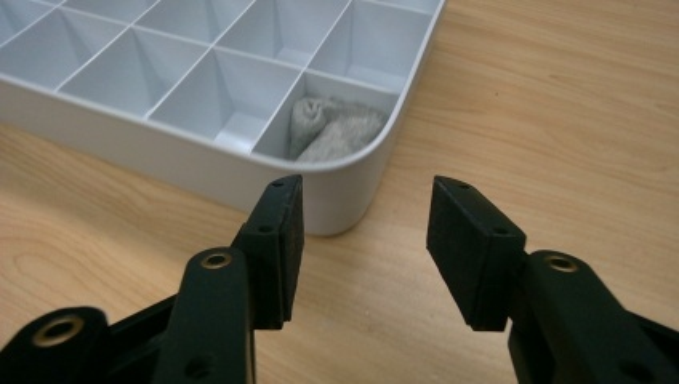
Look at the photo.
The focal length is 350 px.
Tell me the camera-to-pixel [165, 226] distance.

20.8 centimeters.

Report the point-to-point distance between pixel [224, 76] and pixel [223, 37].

2.3 centimeters.

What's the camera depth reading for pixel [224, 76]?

22.6 centimeters.

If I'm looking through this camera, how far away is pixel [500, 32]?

30.5 centimeters.

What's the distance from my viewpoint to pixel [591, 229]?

20.4 centimeters.

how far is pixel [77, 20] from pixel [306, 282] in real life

23.7 centimeters.

